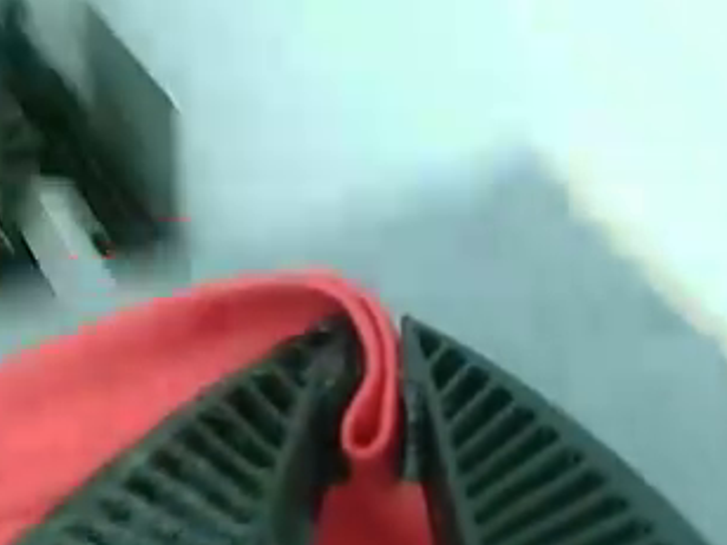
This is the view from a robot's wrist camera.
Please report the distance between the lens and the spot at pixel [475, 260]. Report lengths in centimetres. ~50.4 cm
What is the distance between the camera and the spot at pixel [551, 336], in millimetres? ~476 mm
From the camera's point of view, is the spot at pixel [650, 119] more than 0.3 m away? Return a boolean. true
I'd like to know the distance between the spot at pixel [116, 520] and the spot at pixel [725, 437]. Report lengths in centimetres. ~38.9 cm
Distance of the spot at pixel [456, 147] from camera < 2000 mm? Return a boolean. true
